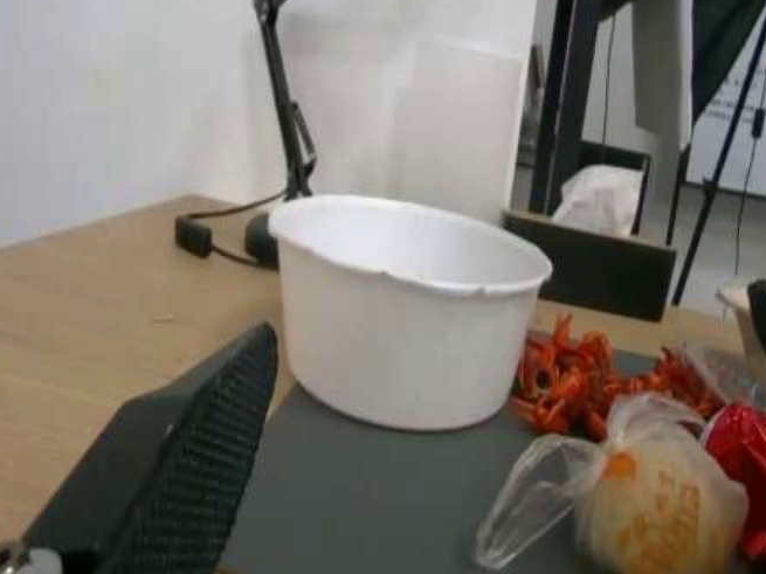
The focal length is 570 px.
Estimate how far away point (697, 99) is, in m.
1.294
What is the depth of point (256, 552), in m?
0.271
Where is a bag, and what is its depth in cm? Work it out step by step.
Location: (655, 503)
Edge pixels: (511, 471), (746, 509)
Apparent span = √((746 - 511)² + (509 - 471)²) = 238 px
Real span ≈ 12.3 cm
Depth = focal length · real span / apparent span = 570 · 12.3 / 238 = 29.5 cm
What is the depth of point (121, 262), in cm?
57.7
